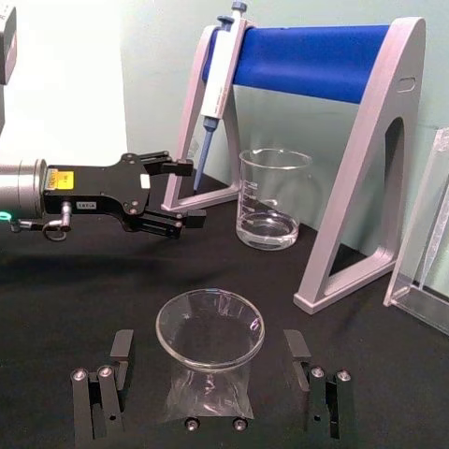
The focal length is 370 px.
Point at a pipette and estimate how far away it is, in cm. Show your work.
Position in the image: (227, 44)
Endpoints: (204, 94), (227, 98)
Size in the image = √((227 − 204)² + (98 − 94)²) = 23 px
Physical size ≈ 3.0 cm
Depth = focal length × physical size ÷ size in the image = 370 × 3.0 ÷ 23 = 48.3 cm
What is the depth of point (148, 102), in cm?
91.8
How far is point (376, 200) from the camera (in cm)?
45.9
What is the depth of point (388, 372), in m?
0.31
